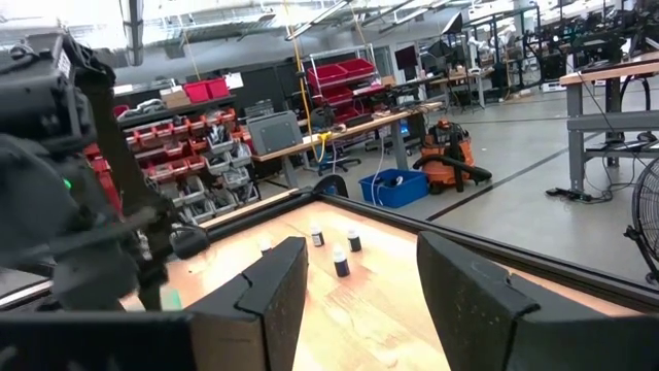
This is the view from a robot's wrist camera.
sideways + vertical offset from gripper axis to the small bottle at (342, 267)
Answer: Right: 4 millimeters / down: 215 millimeters
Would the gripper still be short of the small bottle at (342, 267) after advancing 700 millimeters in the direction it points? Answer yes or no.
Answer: No
